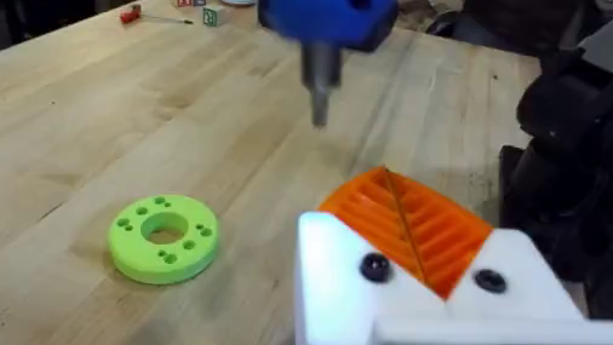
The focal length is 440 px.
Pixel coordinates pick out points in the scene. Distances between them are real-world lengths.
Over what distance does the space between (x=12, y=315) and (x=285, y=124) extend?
1.159 feet

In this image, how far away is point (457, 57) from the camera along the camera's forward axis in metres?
0.820

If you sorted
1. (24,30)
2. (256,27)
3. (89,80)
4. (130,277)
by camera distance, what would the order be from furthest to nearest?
1. (24,30)
2. (256,27)
3. (89,80)
4. (130,277)

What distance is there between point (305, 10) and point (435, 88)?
63.5cm

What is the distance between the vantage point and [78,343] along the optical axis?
29.2 centimetres

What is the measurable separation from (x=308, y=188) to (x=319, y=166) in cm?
4.2

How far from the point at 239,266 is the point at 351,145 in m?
0.232

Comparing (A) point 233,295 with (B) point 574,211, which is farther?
(B) point 574,211

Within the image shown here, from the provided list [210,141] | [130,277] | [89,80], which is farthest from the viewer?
[89,80]

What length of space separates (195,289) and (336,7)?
0.286 meters

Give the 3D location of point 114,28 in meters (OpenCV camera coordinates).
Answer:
(-0.333, -0.250, 0.739)

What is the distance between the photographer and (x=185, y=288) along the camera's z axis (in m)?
0.341

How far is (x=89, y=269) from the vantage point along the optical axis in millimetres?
340

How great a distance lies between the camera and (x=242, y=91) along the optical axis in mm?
612

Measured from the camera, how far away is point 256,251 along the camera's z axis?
1.248 feet

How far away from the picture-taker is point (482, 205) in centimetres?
47.7

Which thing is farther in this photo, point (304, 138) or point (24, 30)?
point (24, 30)

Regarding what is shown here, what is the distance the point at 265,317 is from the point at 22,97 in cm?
43.0

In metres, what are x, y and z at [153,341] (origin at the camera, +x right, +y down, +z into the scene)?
(-0.106, 0.117, 0.301)

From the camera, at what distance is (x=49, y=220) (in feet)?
1.227

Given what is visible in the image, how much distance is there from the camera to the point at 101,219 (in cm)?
38.4

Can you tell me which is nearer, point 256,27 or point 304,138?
point 304,138

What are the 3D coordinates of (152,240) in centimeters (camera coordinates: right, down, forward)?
(-13.1, 5.8, 36.9)
